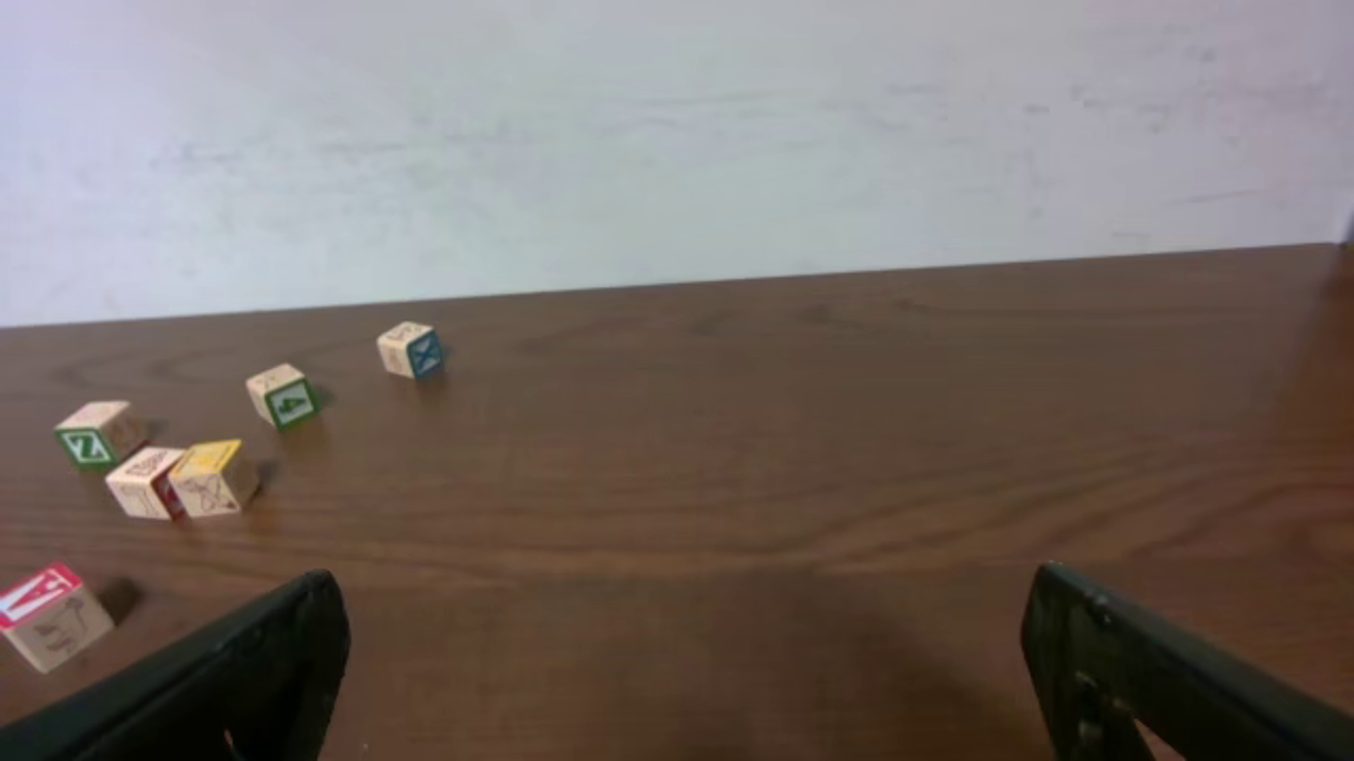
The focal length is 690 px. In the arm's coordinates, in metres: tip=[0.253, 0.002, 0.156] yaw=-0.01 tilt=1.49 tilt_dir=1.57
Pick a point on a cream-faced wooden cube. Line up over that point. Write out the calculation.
Cream-faced wooden cube: pixel (214, 476)
Going straight down, the gripper lands: below the picture
Offset right in the picture ≈ -0.264 m
Offset up in the picture ≈ 0.229 m
Picture right, in the arm's axes = (cos(yaw), sin(yaw)) = (cos(-0.01), sin(-0.01)) = (1.000, -0.010)
Picture up, in the arm's axes = (-sin(yaw), cos(yaw)) = (0.010, 1.000)
Move = offset right * picture right + offset up * picture up = -0.264 * (1.000, -0.010) + 0.229 * (0.010, 1.000) = (-0.262, 0.232) m
Goal = tip + move = (0.253, 0.002) + (-0.262, 0.232) = (-0.009, 0.234) m
Distance to move = sqrt((-0.262)^2 + 0.232^2) = 0.350 m
Lined up before the move (within 0.02 m)? 0.350 >= 0.02, so no
